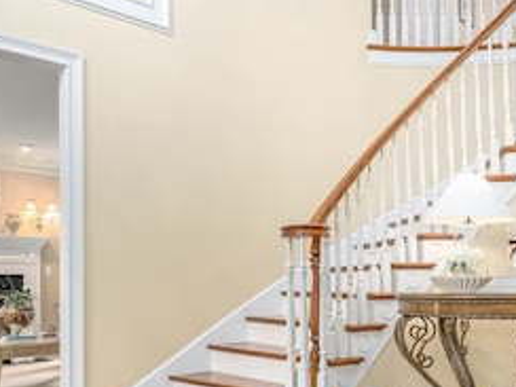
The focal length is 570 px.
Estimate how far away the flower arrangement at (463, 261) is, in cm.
282.1
